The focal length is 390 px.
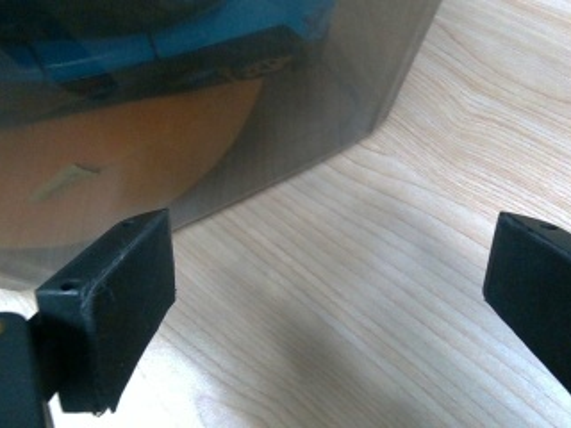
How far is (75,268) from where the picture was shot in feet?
0.229

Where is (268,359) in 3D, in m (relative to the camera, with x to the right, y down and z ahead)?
(-0.006, 0.055, 0.146)

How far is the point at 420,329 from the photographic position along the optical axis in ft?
0.485

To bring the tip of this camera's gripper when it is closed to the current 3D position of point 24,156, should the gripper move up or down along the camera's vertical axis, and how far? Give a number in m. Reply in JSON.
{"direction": "up", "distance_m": 0.019}

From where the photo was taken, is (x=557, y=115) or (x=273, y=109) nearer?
(x=273, y=109)

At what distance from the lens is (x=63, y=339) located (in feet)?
0.211

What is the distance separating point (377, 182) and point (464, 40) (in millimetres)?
108

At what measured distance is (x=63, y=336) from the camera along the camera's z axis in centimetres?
6.4

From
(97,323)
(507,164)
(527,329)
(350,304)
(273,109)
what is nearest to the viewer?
(97,323)

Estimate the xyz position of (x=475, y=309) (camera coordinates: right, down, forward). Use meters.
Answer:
(0.074, 0.037, 0.150)

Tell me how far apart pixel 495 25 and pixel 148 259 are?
23.2 cm

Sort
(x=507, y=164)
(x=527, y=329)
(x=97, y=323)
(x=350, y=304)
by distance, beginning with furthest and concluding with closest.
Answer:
(x=507, y=164)
(x=350, y=304)
(x=527, y=329)
(x=97, y=323)

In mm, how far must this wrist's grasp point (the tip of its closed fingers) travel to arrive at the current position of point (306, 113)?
52

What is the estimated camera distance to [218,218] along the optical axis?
6.79 inches

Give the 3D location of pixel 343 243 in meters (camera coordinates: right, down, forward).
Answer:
(0.025, 0.012, 0.164)

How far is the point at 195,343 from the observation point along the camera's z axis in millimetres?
150

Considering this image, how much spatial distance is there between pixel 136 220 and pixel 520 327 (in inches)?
3.59

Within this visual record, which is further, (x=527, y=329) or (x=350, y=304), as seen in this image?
(x=350, y=304)

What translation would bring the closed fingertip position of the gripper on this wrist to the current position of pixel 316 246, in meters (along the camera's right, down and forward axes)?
(0.003, 0.008, 0.052)

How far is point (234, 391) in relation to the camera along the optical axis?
0.141 metres

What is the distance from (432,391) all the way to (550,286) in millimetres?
78

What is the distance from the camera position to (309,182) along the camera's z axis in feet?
0.585

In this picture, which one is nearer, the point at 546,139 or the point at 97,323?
the point at 97,323

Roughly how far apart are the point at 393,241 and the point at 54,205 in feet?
0.406

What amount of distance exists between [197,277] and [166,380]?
4.0 centimetres

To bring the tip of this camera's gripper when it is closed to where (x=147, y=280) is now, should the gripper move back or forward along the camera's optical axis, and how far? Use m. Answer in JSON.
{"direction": "back", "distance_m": 0.029}

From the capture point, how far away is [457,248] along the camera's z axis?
161 mm
